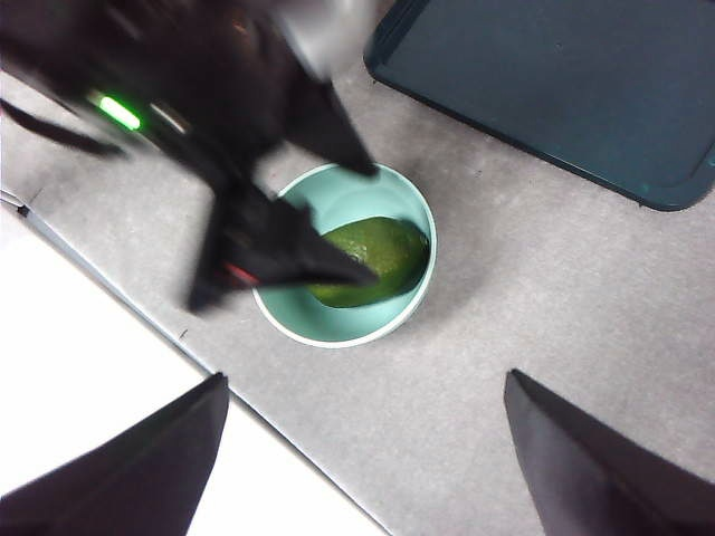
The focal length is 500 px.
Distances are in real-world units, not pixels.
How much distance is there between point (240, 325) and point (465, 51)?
26.6cm

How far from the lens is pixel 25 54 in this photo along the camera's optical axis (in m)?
0.147

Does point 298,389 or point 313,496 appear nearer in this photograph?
point 313,496

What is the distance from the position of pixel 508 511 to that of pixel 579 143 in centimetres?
23.5

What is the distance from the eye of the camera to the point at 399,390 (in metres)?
0.325

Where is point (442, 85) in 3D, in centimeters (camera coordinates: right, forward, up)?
(5.8, 38.0, 13.6)

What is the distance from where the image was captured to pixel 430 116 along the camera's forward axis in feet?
1.242

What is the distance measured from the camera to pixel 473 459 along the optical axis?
0.302 meters

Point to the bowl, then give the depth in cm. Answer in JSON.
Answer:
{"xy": [336, 331], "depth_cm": 32.0}

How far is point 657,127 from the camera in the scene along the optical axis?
32.5 centimetres

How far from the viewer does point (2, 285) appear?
448 mm

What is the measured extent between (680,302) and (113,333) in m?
0.399

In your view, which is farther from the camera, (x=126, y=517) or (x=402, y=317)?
(x=402, y=317)

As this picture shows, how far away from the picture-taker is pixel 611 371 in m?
0.295

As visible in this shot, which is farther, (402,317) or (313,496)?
(313,496)

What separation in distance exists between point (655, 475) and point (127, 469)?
8.1 cm

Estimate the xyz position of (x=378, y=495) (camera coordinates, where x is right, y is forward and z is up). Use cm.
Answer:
(0.7, 31.0, -14.1)

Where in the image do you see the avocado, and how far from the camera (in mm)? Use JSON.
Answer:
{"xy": [388, 251], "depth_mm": 303}

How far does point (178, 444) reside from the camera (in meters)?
0.095
